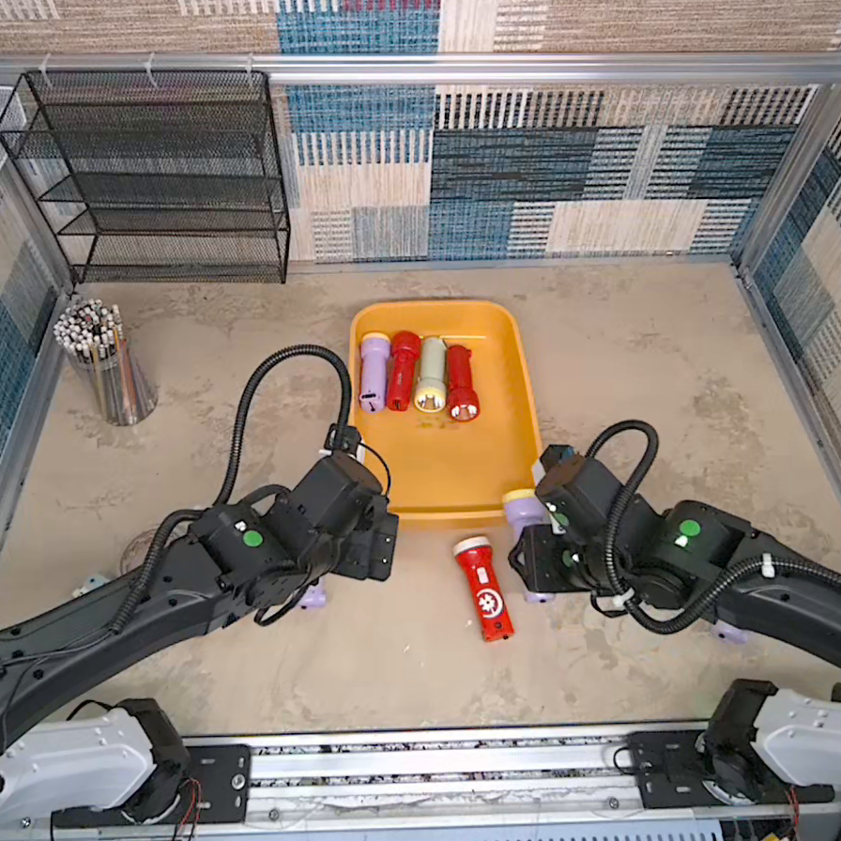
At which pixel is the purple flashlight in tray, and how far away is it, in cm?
(375, 394), 101.3 cm
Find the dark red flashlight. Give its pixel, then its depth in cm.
(405, 346), 107.1 cm
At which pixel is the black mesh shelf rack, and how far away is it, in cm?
(145, 177), 111.4 cm
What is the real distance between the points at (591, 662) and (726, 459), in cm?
35.5
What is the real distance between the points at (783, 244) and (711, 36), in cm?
39.7
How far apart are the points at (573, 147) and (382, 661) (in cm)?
77.8
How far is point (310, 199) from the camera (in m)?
1.17
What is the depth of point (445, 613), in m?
0.86
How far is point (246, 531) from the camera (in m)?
0.57
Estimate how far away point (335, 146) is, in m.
1.09
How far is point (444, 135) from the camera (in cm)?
107.6
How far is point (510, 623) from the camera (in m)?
0.84
